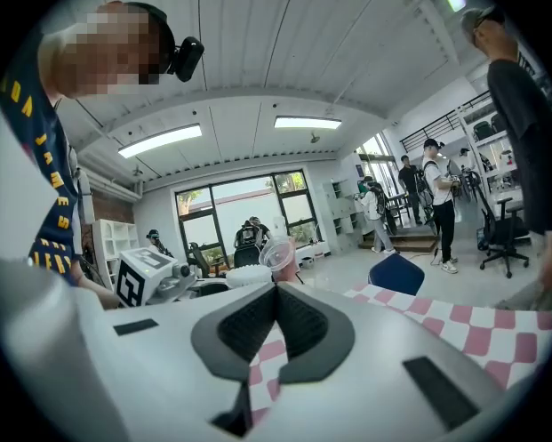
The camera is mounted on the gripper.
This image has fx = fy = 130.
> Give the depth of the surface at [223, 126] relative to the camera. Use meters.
1.84
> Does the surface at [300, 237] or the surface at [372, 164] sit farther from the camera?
surface at [372, 164]
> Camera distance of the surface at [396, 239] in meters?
2.30
